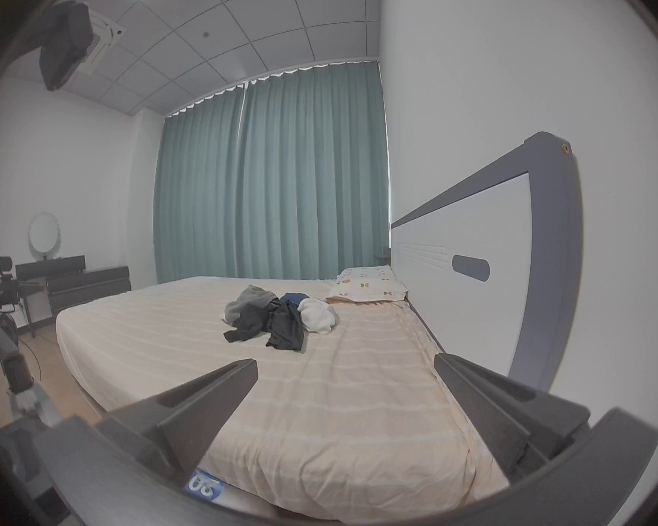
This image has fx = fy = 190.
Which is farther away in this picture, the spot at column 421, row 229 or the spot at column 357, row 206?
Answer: spot at column 357, row 206
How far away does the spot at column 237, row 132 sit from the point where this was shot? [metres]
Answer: 1.99
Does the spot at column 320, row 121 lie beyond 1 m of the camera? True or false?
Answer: True.
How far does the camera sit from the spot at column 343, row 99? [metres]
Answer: 1.75
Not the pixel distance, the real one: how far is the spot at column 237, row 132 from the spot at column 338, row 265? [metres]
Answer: 2.02
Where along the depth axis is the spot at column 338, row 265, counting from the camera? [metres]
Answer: 1.96
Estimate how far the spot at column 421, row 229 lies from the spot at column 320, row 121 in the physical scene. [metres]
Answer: 1.85
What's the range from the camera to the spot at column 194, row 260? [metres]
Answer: 2.29
